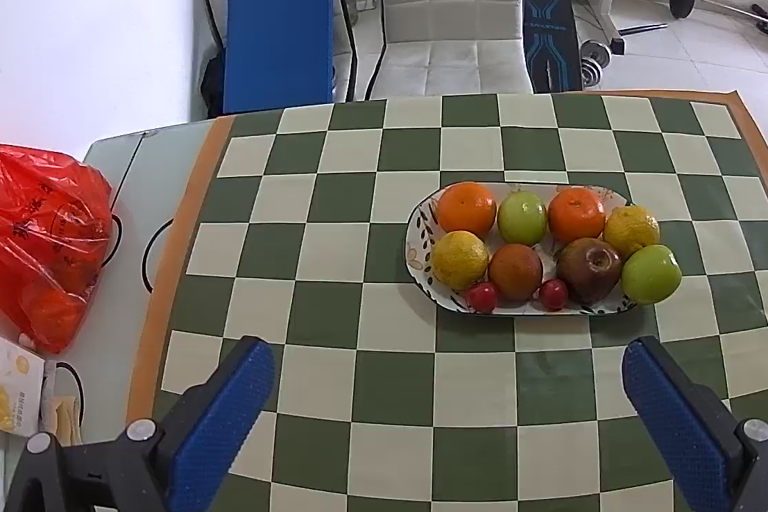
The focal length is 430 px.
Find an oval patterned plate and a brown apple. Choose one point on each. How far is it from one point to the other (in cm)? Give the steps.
Oval patterned plate: at (425, 223), depth: about 46.3 cm
Brown apple: at (590, 269), depth: about 38.0 cm
Offset in the image plane: about 16.2 cm
Depth offset = 46.3 - 38.0 = 8.3 cm
Total distance = sqrt(offset in the image plane^2 + depth offset^2) = sqrt(16.2^2 + 8.3^2) = 18.2 cm
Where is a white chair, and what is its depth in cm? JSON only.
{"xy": [449, 7], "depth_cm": 107.8}
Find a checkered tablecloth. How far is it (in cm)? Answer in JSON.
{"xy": [331, 271], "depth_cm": 45.6}
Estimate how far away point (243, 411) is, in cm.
8.4
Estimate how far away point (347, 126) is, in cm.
57.2
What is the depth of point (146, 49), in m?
0.750
